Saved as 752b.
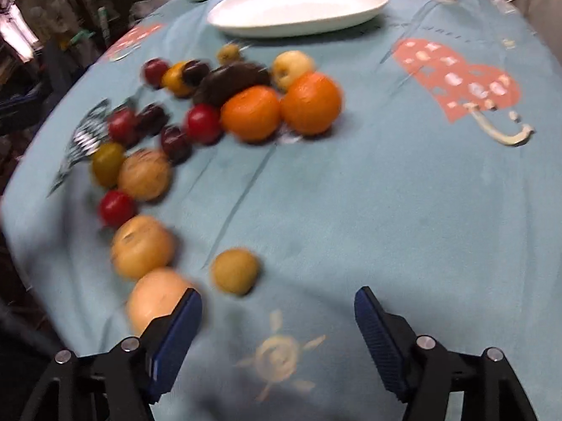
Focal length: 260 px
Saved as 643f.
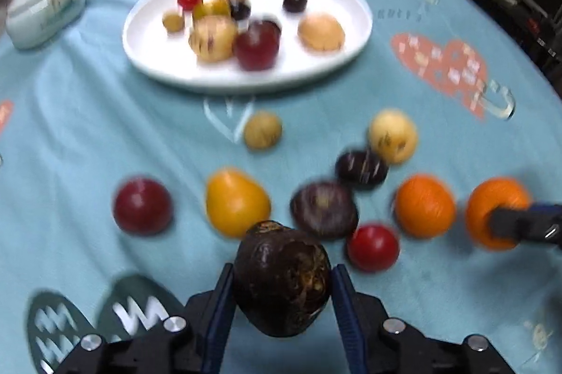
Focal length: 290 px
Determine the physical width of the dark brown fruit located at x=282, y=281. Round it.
4cm wide.

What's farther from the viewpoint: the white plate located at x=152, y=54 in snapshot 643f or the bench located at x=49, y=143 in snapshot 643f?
The white plate, it's more distant.

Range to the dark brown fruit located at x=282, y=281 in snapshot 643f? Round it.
Depth: 10cm.

